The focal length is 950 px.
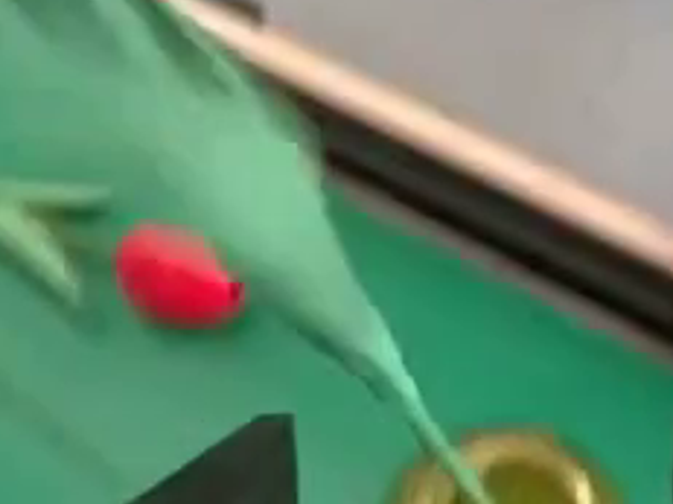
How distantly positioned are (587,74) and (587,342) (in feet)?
3.979

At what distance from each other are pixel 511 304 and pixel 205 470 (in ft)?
0.869

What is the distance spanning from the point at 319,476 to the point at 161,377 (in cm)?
6.8

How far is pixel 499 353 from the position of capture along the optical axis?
0.333 metres

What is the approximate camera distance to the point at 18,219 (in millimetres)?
359

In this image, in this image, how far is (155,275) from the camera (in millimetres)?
329

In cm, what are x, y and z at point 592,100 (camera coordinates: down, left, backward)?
(-23.3, -39.8, -143.9)

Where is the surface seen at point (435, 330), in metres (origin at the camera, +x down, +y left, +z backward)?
(0.029, -0.037, -0.339)

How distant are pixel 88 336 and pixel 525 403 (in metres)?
0.159

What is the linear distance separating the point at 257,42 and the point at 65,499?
195 millimetres

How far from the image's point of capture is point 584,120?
55.99 inches

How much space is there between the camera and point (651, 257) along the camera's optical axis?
1.083 ft

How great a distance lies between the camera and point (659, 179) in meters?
1.363

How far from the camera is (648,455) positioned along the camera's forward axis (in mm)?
310

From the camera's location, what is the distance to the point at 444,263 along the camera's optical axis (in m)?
0.352

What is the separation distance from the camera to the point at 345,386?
33.1 centimetres

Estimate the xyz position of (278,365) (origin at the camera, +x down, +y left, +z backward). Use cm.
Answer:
(4.1, 2.0, -33.7)
